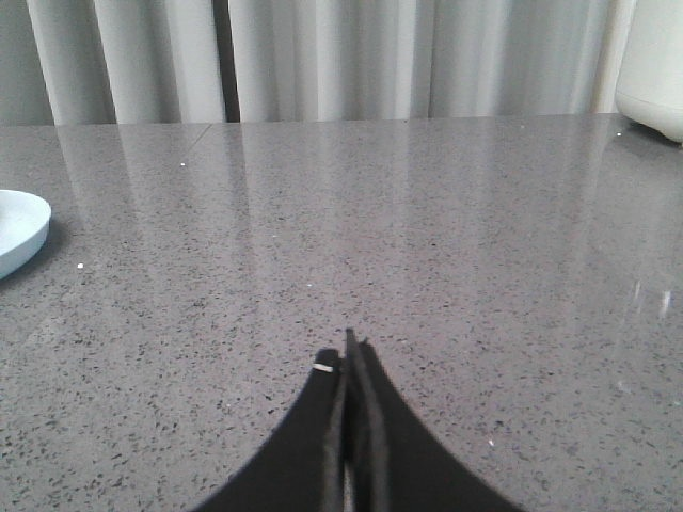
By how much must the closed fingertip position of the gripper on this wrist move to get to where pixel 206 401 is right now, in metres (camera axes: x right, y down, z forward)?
(-0.061, 0.038, 0.118)

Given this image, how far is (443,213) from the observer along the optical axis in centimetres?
42.9

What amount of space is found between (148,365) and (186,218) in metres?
0.190

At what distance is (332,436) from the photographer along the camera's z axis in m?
0.078

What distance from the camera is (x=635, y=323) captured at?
0.928 feet

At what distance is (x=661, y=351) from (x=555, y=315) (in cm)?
5.1

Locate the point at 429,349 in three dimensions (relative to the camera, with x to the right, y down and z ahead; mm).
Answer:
(46, 53, 266)

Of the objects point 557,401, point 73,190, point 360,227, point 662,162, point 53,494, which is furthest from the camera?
point 662,162

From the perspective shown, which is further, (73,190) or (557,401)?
(73,190)

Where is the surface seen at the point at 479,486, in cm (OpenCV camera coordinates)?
(1.7, 3.0, 6.5)

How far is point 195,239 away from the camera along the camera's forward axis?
0.390 meters

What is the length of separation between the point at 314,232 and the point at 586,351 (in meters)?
0.206

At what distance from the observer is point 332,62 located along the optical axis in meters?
0.700

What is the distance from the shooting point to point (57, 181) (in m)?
0.518

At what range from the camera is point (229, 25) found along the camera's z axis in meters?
0.712

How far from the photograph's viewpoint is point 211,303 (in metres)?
0.308

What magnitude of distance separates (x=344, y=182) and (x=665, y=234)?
10.41 inches

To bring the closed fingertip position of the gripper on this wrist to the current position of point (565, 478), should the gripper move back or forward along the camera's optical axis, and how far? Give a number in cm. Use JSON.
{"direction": "forward", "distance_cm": 7.9}

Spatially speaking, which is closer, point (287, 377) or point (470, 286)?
point (287, 377)

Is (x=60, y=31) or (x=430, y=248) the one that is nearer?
(x=430, y=248)

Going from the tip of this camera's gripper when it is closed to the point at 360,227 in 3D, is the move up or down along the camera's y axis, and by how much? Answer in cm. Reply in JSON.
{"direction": "up", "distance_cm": 4.4}

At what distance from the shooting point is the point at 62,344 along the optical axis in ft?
0.904

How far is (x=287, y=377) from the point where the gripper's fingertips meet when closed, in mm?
138

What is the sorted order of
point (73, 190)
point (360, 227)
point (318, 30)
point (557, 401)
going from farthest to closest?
point (318, 30) → point (73, 190) → point (360, 227) → point (557, 401)

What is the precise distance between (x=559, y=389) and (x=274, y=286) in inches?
6.63

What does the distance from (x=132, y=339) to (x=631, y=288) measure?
0.286 m

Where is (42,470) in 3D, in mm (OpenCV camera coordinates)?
(-113, 87, 202)
